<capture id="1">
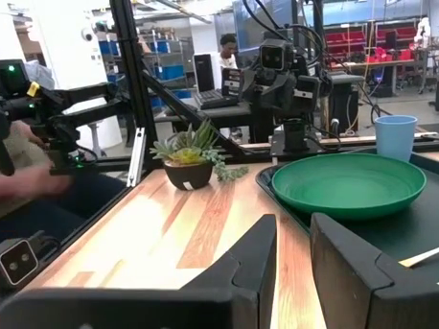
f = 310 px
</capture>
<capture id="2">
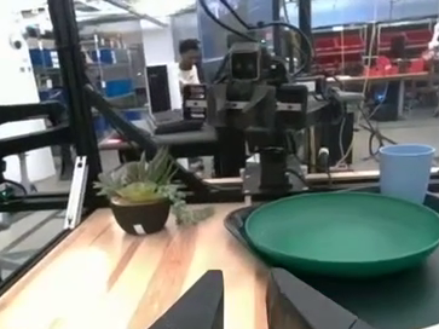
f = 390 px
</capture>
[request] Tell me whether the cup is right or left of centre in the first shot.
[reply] right
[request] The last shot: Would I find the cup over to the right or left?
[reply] right
